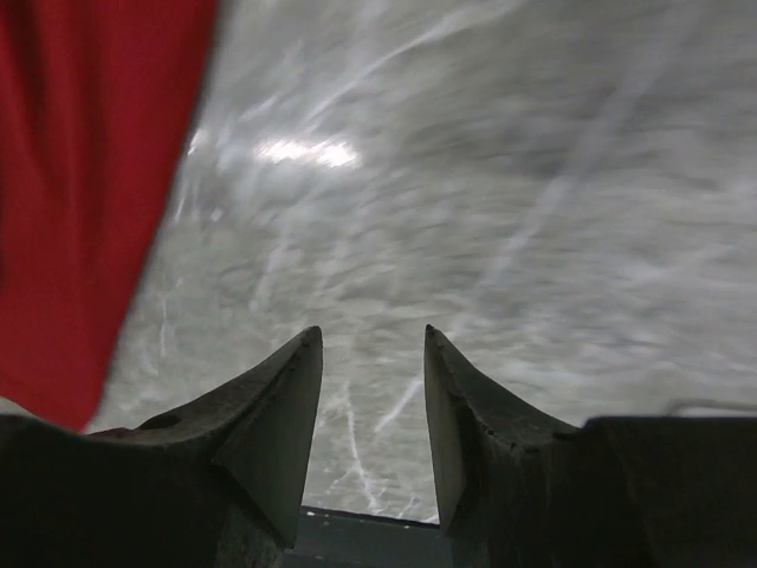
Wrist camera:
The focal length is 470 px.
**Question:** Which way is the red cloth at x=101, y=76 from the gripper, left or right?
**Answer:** left

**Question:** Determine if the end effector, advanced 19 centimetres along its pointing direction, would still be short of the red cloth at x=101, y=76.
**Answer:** nope

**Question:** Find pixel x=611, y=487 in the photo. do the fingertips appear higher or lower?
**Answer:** higher

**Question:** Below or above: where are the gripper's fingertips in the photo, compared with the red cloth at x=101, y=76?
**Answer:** below

